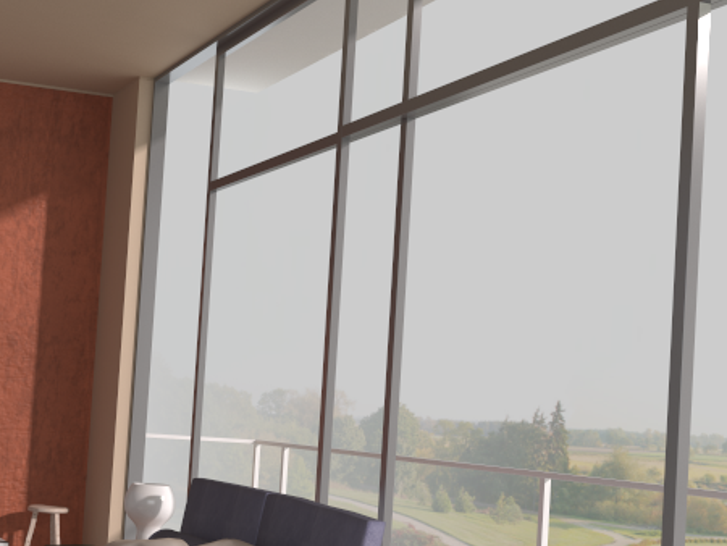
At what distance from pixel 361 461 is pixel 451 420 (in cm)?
174

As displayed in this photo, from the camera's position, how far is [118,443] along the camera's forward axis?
8.12 metres

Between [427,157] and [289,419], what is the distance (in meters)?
5.20

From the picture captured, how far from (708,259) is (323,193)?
261 inches

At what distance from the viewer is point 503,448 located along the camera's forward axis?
2451 cm

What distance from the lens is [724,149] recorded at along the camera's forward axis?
79.4ft

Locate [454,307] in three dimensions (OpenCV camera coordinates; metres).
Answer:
(1.55, 0.61, 24.98)

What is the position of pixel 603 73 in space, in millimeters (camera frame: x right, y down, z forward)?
(3988, -3335, 24837)

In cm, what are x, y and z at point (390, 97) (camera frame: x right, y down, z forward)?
(45, -309, 2569)

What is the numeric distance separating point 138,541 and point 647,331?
65.9 ft

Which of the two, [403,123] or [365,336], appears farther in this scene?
[365,336]

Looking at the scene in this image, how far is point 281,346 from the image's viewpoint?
25643 mm

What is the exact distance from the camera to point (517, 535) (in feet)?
79.6

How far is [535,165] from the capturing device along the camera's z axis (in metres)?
24.9

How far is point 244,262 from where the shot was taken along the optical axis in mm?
26004

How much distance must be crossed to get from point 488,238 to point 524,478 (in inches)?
163

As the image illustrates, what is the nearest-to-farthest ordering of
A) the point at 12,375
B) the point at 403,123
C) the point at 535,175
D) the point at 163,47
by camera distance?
1. the point at 403,123
2. the point at 163,47
3. the point at 12,375
4. the point at 535,175

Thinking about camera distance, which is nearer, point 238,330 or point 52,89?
point 52,89

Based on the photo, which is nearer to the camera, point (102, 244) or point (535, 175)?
point (102, 244)

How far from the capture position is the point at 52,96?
8.68 m

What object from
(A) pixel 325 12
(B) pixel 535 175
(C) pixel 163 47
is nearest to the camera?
(A) pixel 325 12

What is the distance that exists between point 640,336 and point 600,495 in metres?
2.69

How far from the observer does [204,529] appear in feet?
18.3
